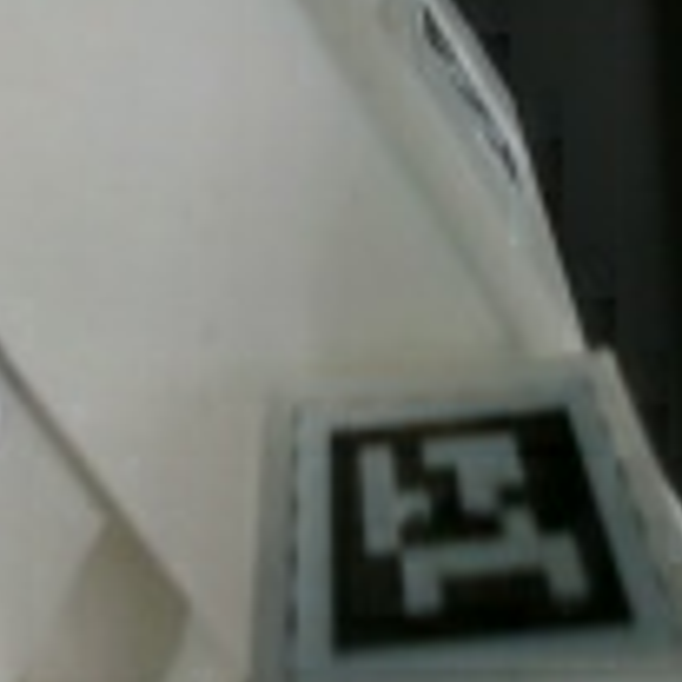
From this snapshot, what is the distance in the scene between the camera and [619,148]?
0.194 metres

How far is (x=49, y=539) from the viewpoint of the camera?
187mm

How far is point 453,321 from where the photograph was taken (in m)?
0.119

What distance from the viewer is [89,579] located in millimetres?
189

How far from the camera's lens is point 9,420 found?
18.4 cm

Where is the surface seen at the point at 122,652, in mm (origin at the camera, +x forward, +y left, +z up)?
(191, 38, -31)

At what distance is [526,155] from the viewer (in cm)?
18.7

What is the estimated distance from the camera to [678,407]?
0.204 m

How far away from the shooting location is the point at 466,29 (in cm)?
18.5

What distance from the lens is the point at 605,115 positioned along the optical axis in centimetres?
19.3
